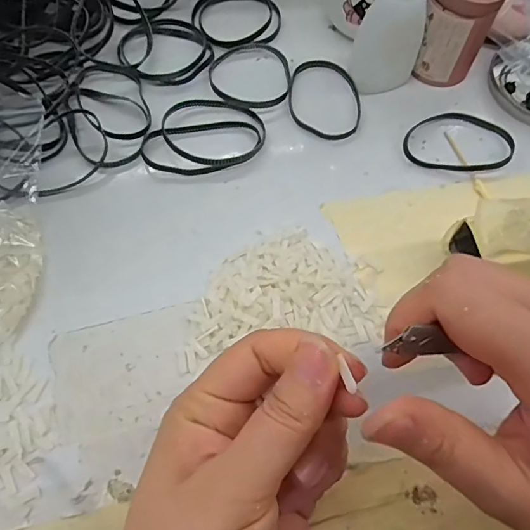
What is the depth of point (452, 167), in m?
0.304
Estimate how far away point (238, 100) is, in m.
0.323
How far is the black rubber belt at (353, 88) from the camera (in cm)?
32.0
